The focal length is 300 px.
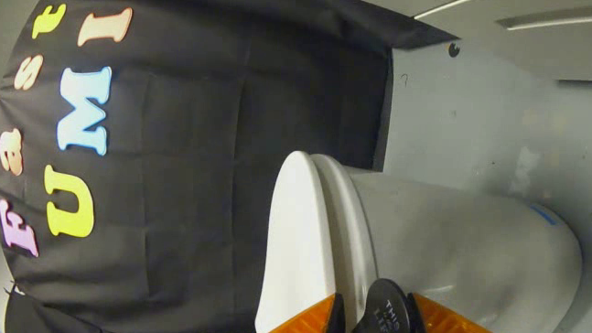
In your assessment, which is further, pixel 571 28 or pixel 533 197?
pixel 533 197

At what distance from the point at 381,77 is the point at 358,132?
277 mm

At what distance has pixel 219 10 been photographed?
99.1cm

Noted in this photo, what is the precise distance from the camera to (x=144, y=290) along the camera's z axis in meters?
1.03

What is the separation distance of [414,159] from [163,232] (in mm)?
946

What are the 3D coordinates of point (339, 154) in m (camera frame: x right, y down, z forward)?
(0.165, -0.054, 1.132)

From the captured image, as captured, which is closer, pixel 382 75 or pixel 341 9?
pixel 341 9

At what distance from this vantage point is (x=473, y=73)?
0.59 metres

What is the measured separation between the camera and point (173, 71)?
1.00m

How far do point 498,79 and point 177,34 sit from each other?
107.0cm

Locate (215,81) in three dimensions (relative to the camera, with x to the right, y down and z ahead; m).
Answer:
(-0.306, -0.343, 1.028)

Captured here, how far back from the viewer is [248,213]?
110.2 centimetres

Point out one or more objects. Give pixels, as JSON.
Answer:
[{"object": "white plastic toilet lid", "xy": [291, 243]}, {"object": "white ceramic toilet bowl", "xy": [479, 252]}]

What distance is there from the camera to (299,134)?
1099 mm

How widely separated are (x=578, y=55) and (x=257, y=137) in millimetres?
981

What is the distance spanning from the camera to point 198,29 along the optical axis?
0.99 m

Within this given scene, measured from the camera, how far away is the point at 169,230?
105.8 cm

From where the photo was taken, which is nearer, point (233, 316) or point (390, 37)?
point (390, 37)
